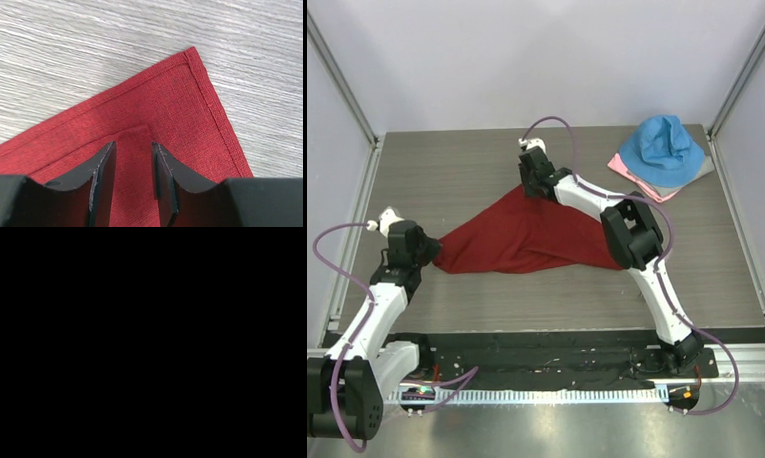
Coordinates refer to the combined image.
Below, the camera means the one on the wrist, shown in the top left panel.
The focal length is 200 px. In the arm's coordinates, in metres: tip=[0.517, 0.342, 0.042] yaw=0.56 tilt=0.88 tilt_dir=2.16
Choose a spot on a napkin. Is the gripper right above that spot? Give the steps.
Napkin: pixel (178, 99)
Going straight down, the gripper lands at: (134, 146)
Error right in the picture ≈ 0.034 m
Error up in the picture ≈ 0.037 m
Picture right, in the arm's axes = (cos(yaw), sin(yaw)) = (cos(0.56), sin(0.56)) = (0.847, 0.531)
Picture up, in the arm's axes = (-sin(yaw), cos(yaw)) = (-0.531, 0.847)
Move = error right × picture right + error up × picture up = 0.034 × (0.847, 0.531) + 0.037 × (-0.531, 0.847) = (0.009, 0.049) m
Target = tip + move = (0.517, 0.342) + (0.009, 0.049) = (0.526, 0.391) m
Length of the move = √(0.009² + 0.049²) = 0.050 m
Lined up (within 0.02 m)? 0.050 ≥ 0.02, so no
